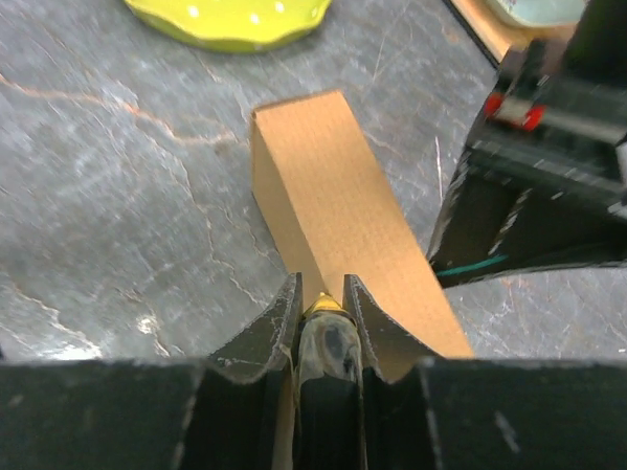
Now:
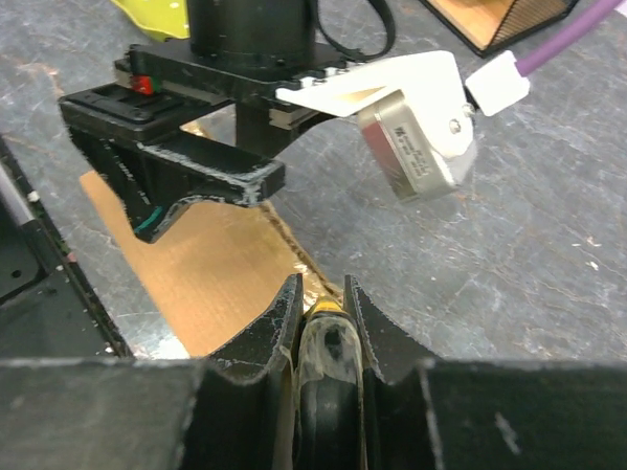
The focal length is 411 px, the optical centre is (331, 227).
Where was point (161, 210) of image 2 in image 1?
moved
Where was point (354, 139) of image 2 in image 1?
hidden
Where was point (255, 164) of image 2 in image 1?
moved
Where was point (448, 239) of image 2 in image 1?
[493, 337]
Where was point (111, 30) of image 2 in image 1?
out of view
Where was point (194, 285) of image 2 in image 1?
hidden
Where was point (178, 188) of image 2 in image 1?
moved
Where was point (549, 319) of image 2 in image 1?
hidden
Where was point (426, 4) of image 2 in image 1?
[472, 35]
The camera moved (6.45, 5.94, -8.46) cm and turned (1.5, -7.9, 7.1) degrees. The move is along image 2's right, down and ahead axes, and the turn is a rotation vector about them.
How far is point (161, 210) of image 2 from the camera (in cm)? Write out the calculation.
Same point in image 1: it moved, so can't triangulate
Estimated depth ≈ 19.7 cm
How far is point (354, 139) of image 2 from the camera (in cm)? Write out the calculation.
Same point in image 1: hidden, so can't triangulate
Estimated depth ≈ 39.4 cm
